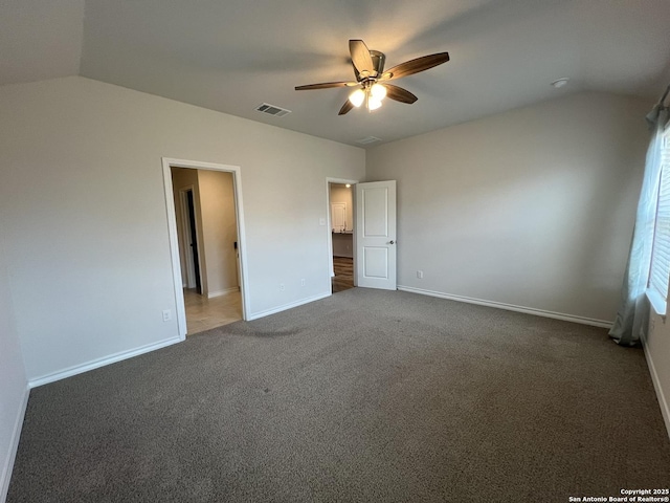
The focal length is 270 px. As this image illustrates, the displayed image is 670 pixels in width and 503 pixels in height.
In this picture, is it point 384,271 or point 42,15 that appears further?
point 384,271

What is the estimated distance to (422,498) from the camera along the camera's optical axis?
1310mm

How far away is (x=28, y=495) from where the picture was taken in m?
1.37

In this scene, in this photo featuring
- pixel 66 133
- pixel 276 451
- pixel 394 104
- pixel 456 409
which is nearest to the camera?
pixel 276 451

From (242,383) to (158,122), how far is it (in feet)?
9.08

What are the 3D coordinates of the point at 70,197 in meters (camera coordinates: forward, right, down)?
(2.39, -2.36, -0.48)

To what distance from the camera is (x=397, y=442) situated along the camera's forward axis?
1635 millimetres

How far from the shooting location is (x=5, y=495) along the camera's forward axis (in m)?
1.36

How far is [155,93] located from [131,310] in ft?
7.39

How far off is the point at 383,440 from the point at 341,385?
61 cm

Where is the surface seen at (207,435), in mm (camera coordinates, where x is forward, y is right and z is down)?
(1730, -824, 1190)

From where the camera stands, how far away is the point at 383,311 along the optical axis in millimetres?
3881

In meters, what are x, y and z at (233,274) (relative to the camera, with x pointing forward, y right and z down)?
(5.34, -2.02, 0.45)

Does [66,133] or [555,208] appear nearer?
[66,133]

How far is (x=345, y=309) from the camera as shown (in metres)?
4.02

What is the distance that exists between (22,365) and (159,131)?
240 cm

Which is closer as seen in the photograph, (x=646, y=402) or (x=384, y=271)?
(x=646, y=402)

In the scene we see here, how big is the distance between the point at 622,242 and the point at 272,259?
166 inches

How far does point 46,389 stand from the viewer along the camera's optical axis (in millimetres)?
2258

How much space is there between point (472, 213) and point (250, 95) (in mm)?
3358

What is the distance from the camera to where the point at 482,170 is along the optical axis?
3.85 meters

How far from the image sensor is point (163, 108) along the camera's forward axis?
285 centimetres

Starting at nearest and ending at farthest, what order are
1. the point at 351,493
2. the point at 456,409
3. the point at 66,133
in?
1. the point at 351,493
2. the point at 456,409
3. the point at 66,133
